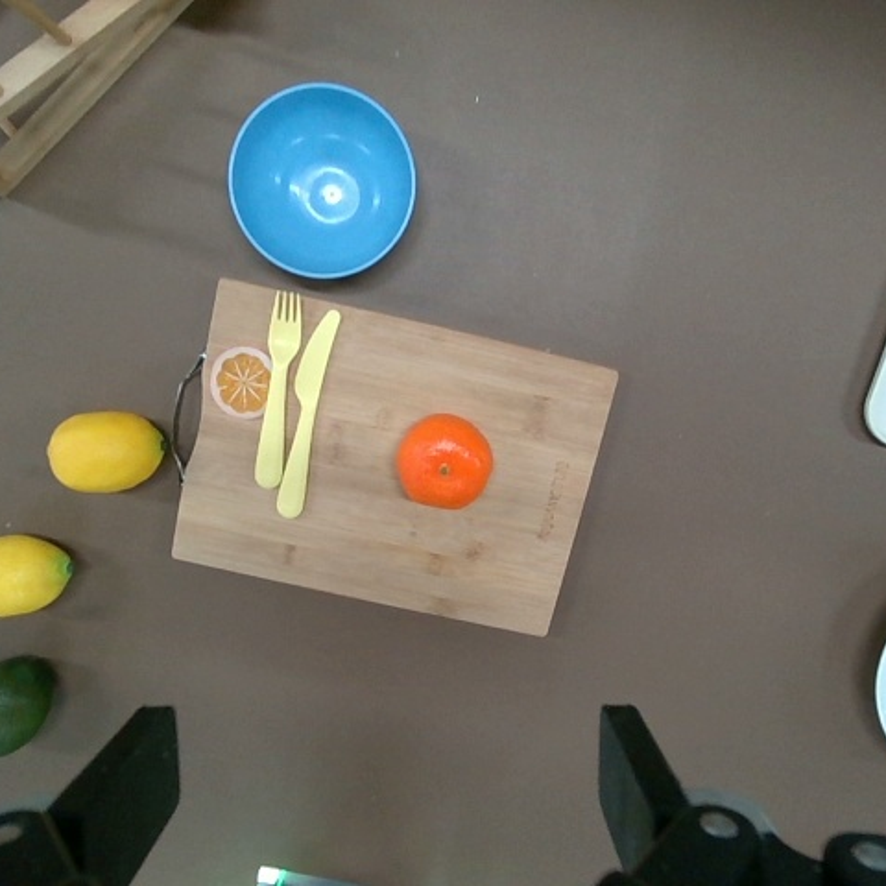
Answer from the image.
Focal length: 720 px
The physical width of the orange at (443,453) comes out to 7.1 cm.
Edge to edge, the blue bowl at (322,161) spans 13.3 cm.
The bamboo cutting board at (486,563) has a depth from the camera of 60.8 cm.
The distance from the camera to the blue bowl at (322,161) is 54.4 cm.
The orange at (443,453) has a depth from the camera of 53.2 cm.
